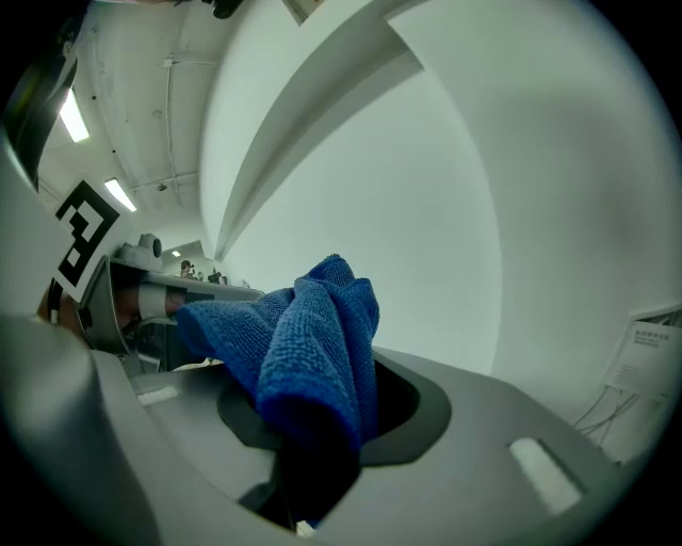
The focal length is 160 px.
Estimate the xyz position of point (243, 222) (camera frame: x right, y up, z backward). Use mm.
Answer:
(-862, 421, -1270)

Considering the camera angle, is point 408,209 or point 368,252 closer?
point 408,209

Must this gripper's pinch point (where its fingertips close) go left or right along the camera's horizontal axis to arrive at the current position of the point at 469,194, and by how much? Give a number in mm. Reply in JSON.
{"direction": "right", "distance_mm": 299}

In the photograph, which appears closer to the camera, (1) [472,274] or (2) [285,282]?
(1) [472,274]

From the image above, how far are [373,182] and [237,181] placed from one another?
2.742ft

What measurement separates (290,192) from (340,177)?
32.1 centimetres

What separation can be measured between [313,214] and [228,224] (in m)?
1.314

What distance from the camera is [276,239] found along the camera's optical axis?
935 mm

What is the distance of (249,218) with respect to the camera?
1137 millimetres

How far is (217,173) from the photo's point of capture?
1.030 metres

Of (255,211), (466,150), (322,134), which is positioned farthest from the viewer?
(255,211)

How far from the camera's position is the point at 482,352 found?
0.358 meters

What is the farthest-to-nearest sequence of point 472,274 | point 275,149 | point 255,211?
point 255,211 → point 275,149 → point 472,274

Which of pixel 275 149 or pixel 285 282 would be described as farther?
pixel 285 282

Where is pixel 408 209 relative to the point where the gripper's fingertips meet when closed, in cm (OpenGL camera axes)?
(18.8, 21.5, -29.3)

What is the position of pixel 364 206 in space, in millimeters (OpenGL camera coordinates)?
(75, 200, -483)

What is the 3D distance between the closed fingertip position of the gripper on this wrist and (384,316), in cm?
51.2

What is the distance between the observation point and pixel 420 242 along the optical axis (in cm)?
40.9

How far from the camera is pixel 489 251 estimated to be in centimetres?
29.6

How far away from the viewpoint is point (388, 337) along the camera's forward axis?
1.948ft

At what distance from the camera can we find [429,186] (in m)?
0.343

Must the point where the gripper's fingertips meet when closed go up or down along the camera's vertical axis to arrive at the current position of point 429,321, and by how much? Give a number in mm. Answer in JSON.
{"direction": "down", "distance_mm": 109}

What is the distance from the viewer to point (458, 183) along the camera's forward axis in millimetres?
297

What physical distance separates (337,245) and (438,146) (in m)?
0.454

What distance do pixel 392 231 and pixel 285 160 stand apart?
2.027 feet

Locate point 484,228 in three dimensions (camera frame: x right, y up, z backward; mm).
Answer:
(327, 94, -291)

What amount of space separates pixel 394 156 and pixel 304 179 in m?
0.396
